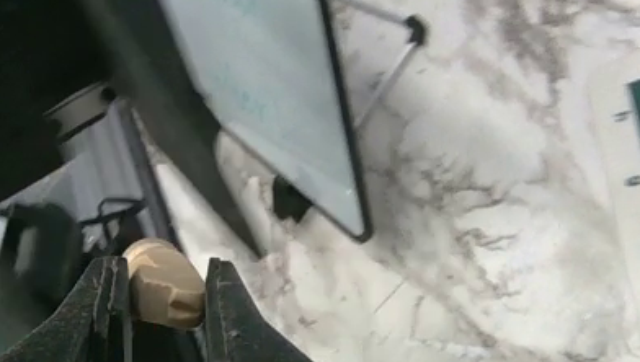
1. State how much farther from the camera the point at (185, 7) is than the point at (614, 330). Tell me briefly.
That's about 16.1 centimetres.
2. So how far away from us is the point at (46, 349) in this picture? Tell me briefly.
Roughly 8.8 centimetres from the viewpoint.
3. Answer this for the image: the point at (56, 255) closer to the camera than the point at (353, 181)?
no
4. If you stretched a string from the point at (485, 255) straight to the point at (46, 349), how long would it be? Tell me briefly.
35.5 centimetres
5. Checking: how far is the point at (631, 69) from my camera right now? Tell me briefly.
Looks like 40.8 centimetres.
6. Next, the distance between the point at (614, 330) and the point at (56, 255). Tell me briefly.
Around 36.9 centimetres.
